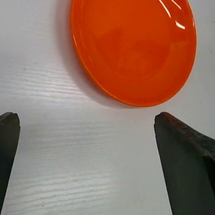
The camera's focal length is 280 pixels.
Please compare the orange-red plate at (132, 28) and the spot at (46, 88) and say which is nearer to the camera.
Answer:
the spot at (46, 88)
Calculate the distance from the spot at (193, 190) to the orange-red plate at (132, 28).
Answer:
about 20.0 cm
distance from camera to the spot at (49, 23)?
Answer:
about 22.9 cm
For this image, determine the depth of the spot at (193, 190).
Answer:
about 10.0 cm
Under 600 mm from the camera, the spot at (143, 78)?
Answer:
yes
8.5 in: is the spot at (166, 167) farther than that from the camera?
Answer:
no
